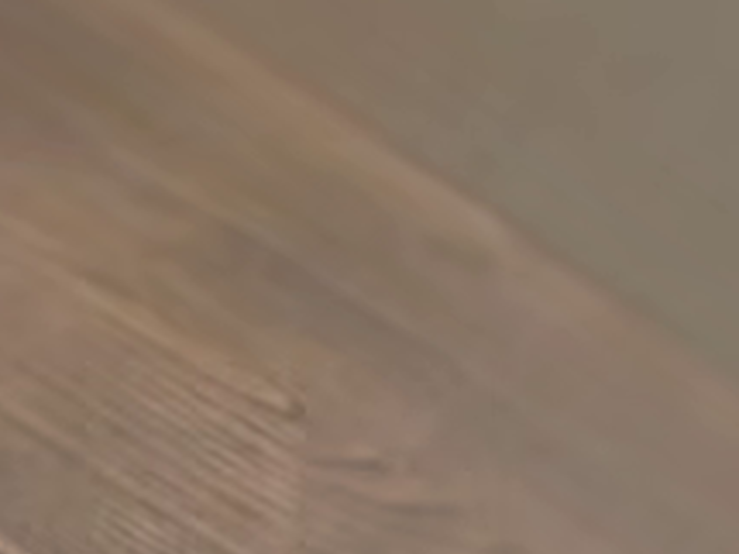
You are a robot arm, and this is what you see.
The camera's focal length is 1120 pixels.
Distance of the point at (496, 242) from the lens (centimetres)? 59.8 centimeters
Does the camera see the point at (448, 12) at a greater distance than the point at (383, 376)? True or false? true
From the point at (245, 349), how far is the point at (383, 376) (centimetres)? 5.9 centimeters
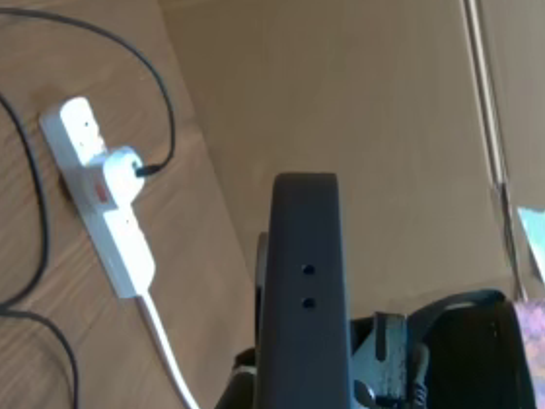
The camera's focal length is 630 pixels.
Distance of the point at (359, 63) from the lens (centimetres)? 92.0 centimeters
Does the camera see the point at (487, 250) at a greater distance than the point at (119, 28)? True or false? true
From the point at (185, 199), how far is the point at (359, 63) (centimetres)? 32.0 centimeters
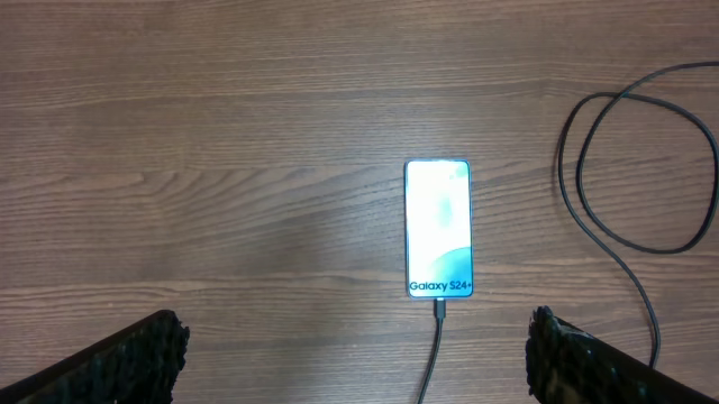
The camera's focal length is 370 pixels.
Distance of the point at (70, 248) from the lens (centimetres)? 40.4 centimeters
Does the camera see the point at (302, 297) at a greater distance than the point at (640, 383)? True or false? true
From the point at (303, 84), how far is the point at (302, 297) (centimetres)? 24.8 centimeters
